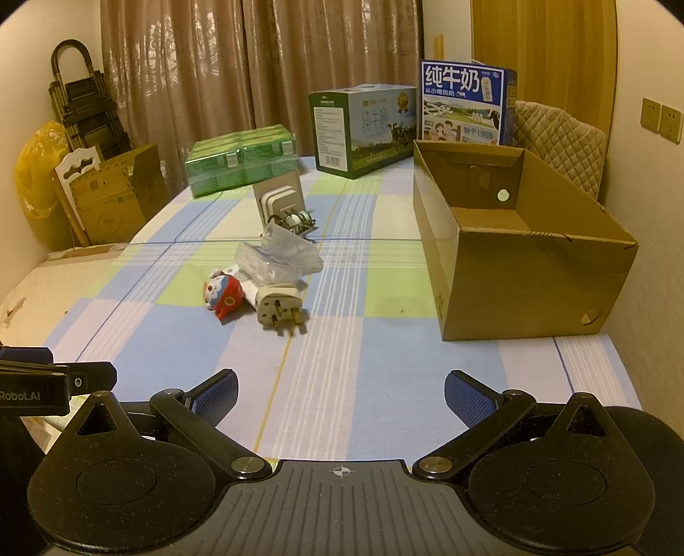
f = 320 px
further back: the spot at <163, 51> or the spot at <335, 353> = spot at <163, 51>
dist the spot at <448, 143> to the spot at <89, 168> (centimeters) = 166.4
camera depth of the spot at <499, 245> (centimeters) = 24.1
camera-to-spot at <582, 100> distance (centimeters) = 59.8
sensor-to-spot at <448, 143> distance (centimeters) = 47.9
